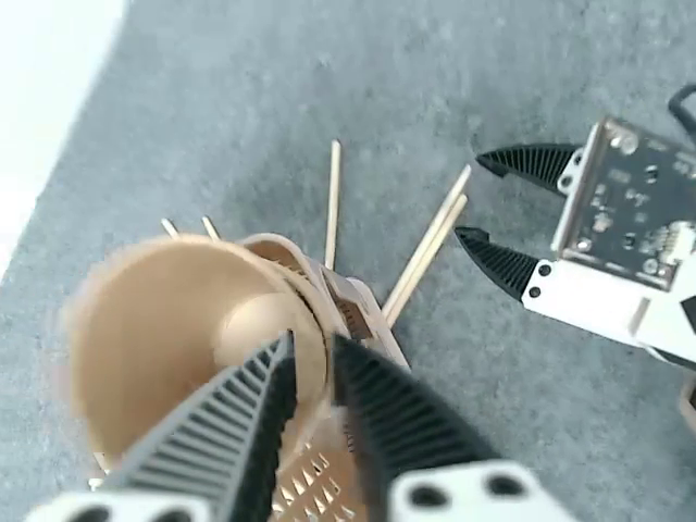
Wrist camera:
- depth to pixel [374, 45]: 14 inches
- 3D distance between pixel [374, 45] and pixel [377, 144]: 3 inches
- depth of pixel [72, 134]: 16 inches
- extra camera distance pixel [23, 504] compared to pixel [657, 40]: 3 inches
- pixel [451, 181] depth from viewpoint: 13 inches
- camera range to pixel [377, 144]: 13 inches
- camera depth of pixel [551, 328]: 12 inches
